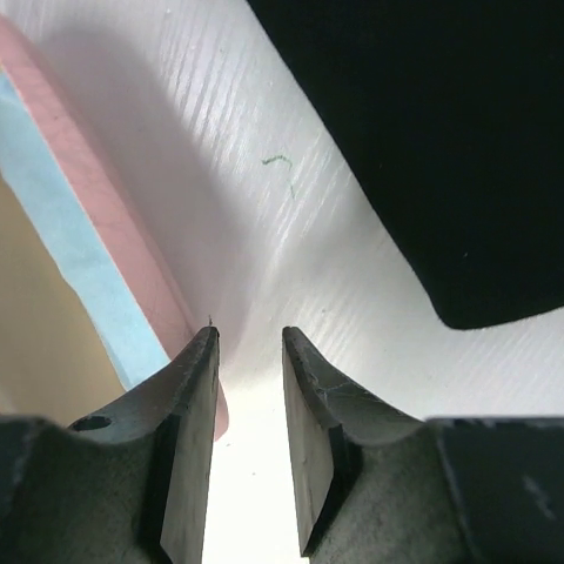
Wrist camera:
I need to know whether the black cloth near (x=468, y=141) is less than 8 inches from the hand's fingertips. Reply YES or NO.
YES
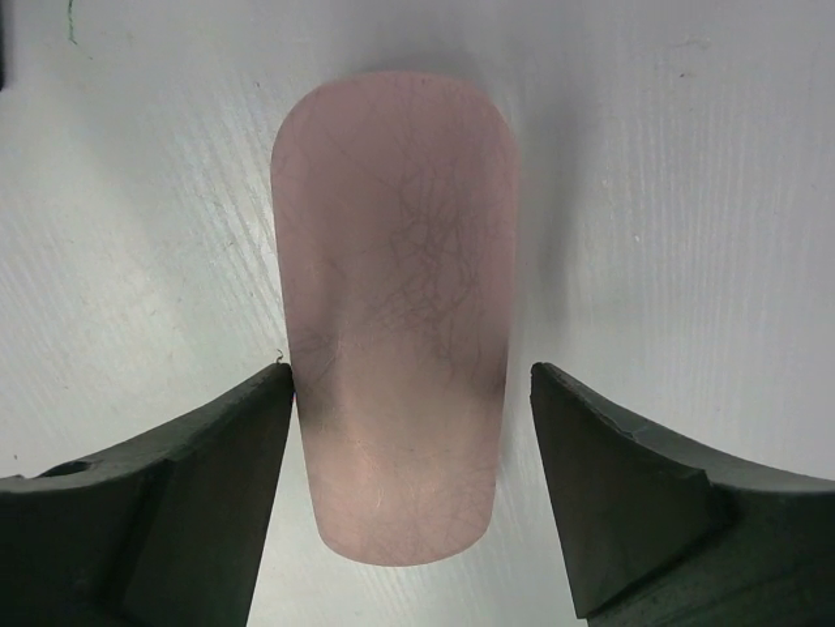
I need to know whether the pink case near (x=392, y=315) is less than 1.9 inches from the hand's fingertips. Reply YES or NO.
YES
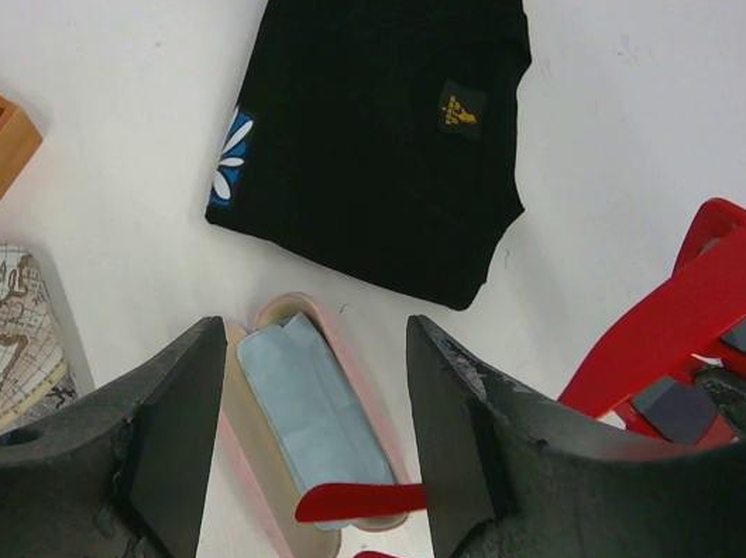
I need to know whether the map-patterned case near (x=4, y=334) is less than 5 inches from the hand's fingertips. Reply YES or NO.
NO
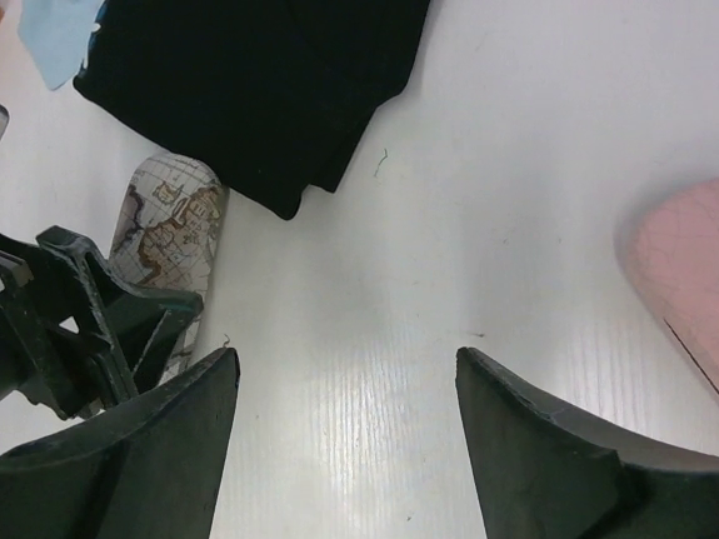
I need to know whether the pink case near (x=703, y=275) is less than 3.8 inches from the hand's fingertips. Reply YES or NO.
NO
